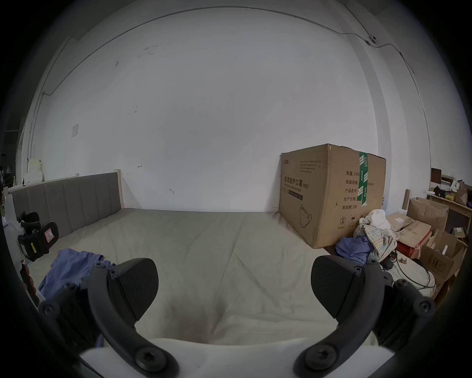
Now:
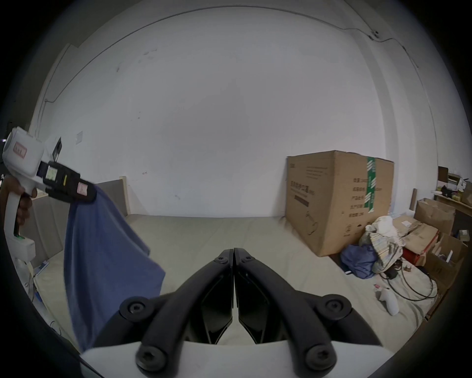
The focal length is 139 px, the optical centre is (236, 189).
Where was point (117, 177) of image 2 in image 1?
[112, 170]
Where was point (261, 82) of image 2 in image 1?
[258, 81]
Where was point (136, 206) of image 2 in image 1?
[129, 199]
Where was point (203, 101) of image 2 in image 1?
[201, 97]
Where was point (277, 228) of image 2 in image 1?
[271, 222]
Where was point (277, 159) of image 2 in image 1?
[271, 156]
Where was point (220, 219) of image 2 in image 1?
[214, 214]
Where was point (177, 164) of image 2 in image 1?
[173, 158]
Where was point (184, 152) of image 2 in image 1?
[179, 146]
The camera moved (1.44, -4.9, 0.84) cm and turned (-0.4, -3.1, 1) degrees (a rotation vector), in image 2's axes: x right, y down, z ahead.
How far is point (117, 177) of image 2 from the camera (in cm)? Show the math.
Same point in image 1: (112, 170)
Lens distortion: too large to triangulate
Depth ~ 111.9 cm
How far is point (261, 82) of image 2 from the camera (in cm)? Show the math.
Same point in image 1: (258, 81)
Lens distortion: too large to triangulate
Depth ~ 96.4 cm
